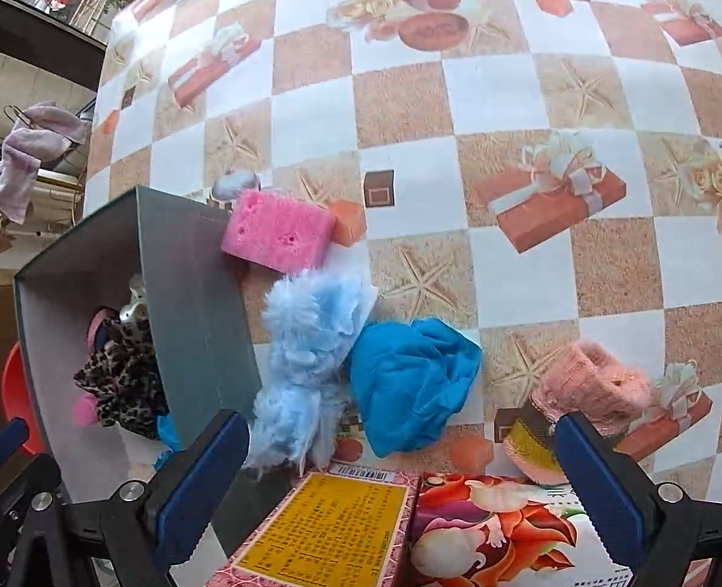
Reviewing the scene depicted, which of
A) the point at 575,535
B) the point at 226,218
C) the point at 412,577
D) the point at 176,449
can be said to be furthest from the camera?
the point at 226,218

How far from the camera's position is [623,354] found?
19.4cm

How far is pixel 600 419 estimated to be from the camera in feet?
0.547

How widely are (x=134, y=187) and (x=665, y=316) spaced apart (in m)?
0.337

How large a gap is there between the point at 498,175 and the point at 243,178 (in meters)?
0.183

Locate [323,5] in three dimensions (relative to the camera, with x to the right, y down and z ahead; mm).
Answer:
(-39, -242, 243)

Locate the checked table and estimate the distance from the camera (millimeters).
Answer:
[516,94], 209 millimeters

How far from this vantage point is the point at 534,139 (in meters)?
0.208

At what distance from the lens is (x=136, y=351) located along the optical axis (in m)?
0.233

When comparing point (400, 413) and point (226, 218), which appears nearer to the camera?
point (400, 413)

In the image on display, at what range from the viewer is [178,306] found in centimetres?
19.3

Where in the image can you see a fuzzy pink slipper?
[594,387]

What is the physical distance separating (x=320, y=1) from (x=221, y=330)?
0.907 ft

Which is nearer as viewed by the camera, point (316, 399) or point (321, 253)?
point (316, 399)

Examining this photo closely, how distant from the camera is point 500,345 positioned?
8.56 inches

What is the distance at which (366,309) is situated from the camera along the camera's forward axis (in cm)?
21.3

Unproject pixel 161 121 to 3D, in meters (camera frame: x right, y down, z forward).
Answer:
(-0.191, -0.161, 0.286)

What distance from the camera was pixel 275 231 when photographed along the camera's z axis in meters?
0.233

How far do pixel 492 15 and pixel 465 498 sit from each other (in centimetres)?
33.4
